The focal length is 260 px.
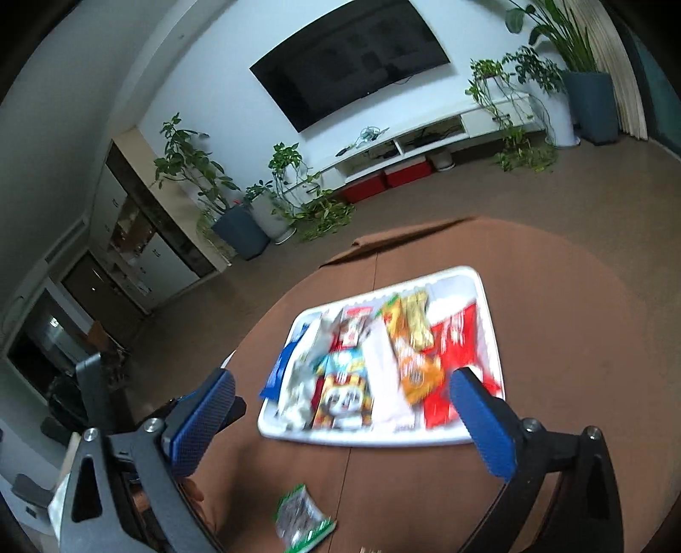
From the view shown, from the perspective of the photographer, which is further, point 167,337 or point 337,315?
point 167,337

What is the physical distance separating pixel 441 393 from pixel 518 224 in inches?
11.14

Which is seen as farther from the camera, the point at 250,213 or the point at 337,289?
the point at 250,213

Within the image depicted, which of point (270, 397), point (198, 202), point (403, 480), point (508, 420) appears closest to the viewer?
point (508, 420)

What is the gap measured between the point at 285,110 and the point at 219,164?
0.912 meters

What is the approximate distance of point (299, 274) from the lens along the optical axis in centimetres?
177.1

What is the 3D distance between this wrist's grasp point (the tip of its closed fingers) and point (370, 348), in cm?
14.9

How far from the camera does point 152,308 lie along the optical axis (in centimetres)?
387.1

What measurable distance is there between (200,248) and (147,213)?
0.925 m

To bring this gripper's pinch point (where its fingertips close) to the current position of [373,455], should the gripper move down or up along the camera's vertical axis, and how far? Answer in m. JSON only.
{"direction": "down", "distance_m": 0.126}

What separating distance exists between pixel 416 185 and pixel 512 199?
77.3 centimetres

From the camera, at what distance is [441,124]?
1505 millimetres

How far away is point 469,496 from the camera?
0.156 meters

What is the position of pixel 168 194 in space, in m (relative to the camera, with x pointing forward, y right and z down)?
(2.347, -1.979, -1.147)

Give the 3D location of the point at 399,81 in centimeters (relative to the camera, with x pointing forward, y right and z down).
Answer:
(140.7, 42.9, -156.6)

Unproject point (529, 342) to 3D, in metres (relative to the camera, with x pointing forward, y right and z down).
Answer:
(0.220, 0.199, 0.051)

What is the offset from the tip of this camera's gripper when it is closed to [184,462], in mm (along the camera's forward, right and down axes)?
(-70, -52, 18)

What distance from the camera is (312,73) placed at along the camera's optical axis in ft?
4.772

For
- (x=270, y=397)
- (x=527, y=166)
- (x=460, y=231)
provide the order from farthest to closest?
1. (x=527, y=166)
2. (x=460, y=231)
3. (x=270, y=397)

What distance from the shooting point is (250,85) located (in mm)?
1575

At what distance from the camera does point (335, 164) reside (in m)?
1.813

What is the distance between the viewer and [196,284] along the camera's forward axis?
314.6 cm

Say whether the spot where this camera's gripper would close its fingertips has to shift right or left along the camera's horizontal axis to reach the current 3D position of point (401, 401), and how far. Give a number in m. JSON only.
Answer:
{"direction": "right", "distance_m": 0.056}

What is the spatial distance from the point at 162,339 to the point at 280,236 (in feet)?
6.490

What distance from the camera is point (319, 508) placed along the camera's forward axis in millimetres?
204

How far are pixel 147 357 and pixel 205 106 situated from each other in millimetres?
2949
